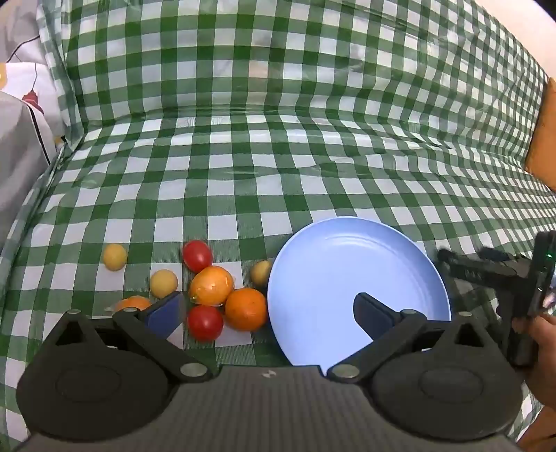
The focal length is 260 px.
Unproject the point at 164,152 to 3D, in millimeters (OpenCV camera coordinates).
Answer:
(-163, -120, 355)

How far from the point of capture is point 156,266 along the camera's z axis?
247 millimetres

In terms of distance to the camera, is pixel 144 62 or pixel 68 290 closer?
pixel 68 290

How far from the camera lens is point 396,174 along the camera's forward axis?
0.395m

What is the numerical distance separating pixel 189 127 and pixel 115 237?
23.4 centimetres

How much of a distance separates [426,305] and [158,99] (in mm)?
511

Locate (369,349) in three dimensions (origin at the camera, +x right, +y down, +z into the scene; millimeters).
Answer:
(29, 35, 67)

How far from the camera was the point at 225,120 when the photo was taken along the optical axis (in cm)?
41.5

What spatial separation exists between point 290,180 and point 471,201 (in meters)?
0.371

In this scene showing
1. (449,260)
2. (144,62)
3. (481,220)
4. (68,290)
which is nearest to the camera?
(68,290)

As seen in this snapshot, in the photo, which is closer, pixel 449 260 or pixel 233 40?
pixel 449 260

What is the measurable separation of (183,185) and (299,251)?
0.171 metres

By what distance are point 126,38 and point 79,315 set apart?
442 mm

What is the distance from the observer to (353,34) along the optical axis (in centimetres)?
36.2

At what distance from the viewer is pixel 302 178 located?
35.1 centimetres

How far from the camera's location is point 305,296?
24.2 centimetres

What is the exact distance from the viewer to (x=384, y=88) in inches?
17.31

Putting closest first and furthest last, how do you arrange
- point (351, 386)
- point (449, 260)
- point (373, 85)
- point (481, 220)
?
point (351, 386), point (449, 260), point (481, 220), point (373, 85)

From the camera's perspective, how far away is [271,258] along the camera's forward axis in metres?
0.276

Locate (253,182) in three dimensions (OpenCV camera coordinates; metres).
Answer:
(-0.024, -0.064, 0.334)

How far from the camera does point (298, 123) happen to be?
0.431 metres

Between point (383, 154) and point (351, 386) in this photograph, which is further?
point (383, 154)

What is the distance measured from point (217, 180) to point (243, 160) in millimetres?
57
